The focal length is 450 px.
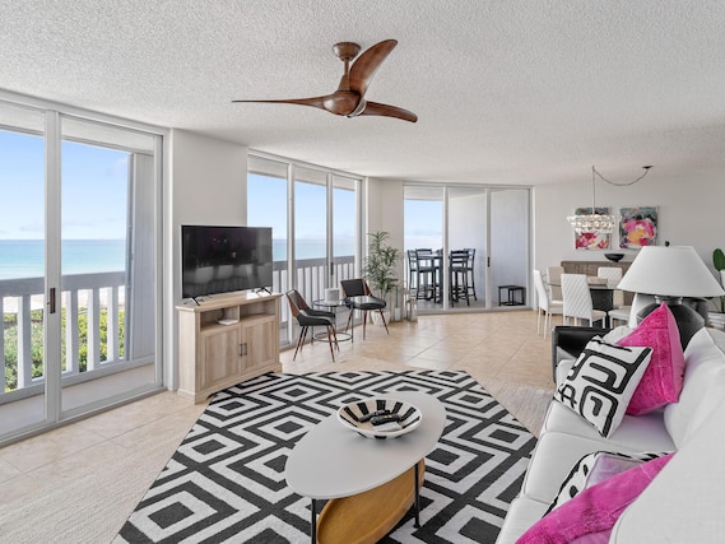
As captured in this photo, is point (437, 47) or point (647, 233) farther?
point (647, 233)

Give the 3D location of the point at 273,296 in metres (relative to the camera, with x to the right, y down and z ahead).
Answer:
(-0.92, 0.25, 4.58)

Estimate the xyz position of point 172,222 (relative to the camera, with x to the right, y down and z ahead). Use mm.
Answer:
(-1721, -451, 4021)

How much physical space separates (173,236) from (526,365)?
3.79 metres

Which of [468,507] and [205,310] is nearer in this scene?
[468,507]

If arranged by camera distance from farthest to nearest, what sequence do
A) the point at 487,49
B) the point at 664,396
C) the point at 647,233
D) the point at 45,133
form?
the point at 647,233 → the point at 45,133 → the point at 487,49 → the point at 664,396

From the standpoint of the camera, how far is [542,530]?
0.95m

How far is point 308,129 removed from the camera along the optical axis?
164 inches

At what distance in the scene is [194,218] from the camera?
4206 millimetres

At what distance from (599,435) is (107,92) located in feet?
11.8

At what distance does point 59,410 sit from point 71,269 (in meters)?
1.23

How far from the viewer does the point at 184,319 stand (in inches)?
152

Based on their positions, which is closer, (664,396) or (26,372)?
(664,396)

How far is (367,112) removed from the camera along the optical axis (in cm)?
272

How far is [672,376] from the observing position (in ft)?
6.85

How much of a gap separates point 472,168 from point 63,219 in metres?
5.02

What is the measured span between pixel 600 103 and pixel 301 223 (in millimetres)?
3722

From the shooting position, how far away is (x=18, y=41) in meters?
2.29

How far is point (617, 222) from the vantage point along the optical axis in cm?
758

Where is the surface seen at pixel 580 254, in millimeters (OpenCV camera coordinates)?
(3844, -317, 7915)

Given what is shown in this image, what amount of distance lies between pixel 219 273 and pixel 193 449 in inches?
70.6

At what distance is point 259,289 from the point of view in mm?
4731

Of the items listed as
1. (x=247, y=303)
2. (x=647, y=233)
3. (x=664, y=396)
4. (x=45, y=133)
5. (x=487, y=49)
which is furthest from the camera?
(x=647, y=233)
